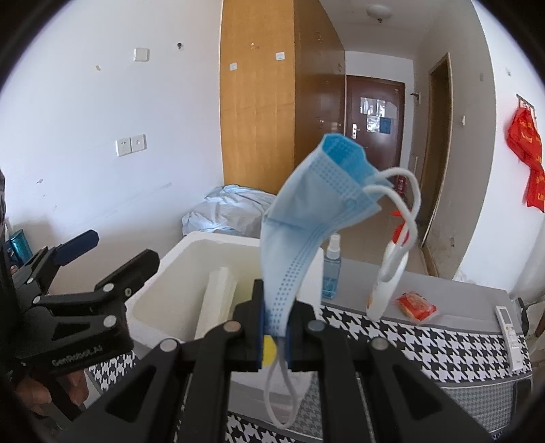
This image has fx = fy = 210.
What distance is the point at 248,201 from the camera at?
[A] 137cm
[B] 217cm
A

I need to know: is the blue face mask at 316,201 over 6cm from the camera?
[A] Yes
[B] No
A

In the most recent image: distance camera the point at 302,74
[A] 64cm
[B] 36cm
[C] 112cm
C

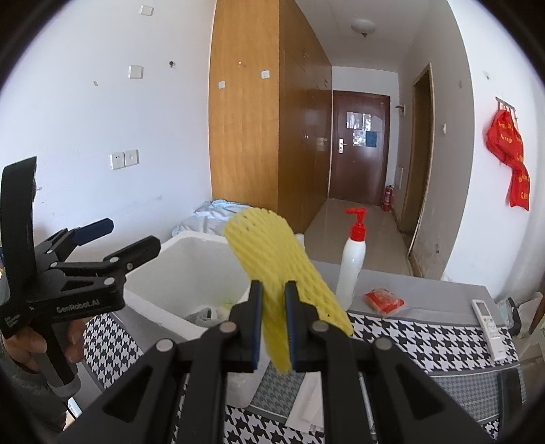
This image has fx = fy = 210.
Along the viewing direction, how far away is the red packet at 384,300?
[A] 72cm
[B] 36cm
B

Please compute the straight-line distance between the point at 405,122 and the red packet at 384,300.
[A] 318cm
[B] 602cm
A

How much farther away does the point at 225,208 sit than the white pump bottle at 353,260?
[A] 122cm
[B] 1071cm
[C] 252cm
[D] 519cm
A

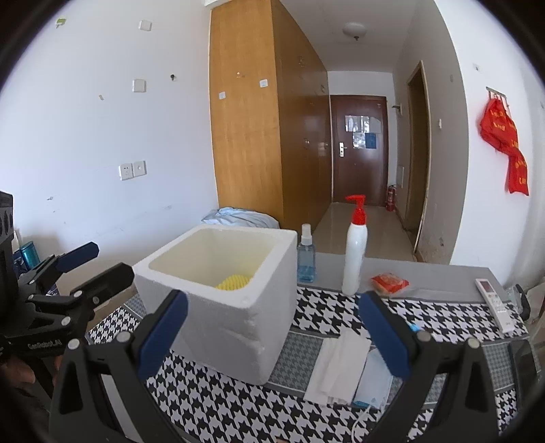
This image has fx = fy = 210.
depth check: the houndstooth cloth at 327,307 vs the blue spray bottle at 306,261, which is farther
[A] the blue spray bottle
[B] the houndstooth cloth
A

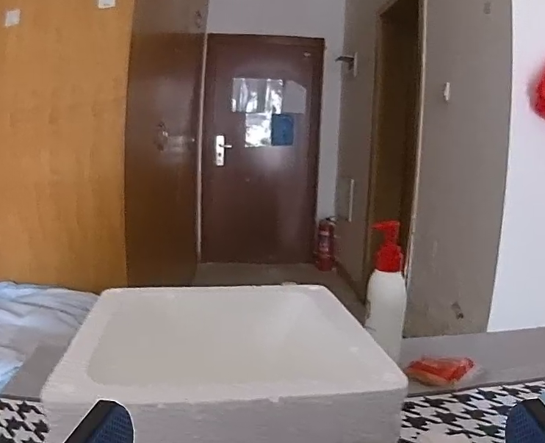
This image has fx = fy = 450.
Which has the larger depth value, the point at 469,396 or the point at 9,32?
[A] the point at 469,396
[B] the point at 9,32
B

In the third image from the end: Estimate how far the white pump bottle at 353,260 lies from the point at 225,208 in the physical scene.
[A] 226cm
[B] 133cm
B

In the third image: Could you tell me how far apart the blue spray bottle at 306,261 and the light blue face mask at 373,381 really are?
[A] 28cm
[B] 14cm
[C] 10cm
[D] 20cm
A

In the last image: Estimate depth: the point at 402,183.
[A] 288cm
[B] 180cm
A

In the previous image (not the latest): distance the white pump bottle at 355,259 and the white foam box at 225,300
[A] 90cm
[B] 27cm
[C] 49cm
B

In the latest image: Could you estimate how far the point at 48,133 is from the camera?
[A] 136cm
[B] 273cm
A

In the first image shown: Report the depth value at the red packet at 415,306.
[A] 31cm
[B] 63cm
A

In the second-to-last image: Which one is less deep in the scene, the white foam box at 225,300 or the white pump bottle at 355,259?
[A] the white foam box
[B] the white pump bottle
A

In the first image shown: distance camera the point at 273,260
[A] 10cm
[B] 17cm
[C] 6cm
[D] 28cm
A

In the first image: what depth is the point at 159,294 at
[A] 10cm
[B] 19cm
B

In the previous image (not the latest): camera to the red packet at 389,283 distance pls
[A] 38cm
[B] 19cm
A

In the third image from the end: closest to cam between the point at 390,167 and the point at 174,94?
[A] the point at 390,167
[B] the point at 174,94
B

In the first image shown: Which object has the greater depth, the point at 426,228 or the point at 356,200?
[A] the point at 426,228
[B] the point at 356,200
A

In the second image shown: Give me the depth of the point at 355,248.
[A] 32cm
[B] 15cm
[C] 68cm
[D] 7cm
A

